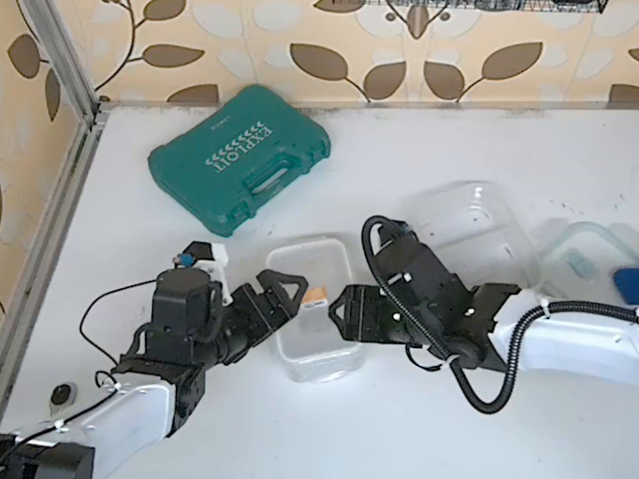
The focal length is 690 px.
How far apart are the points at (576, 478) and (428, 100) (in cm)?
66.6
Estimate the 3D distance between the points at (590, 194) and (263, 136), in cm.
53.3
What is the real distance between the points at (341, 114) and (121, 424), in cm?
75.9
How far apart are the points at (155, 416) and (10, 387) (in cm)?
41.3
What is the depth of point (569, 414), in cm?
87.5
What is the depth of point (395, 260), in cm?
70.3
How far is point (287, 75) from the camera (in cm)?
121.6
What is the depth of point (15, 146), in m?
1.052
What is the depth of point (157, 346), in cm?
70.9
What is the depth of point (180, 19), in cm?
112.6
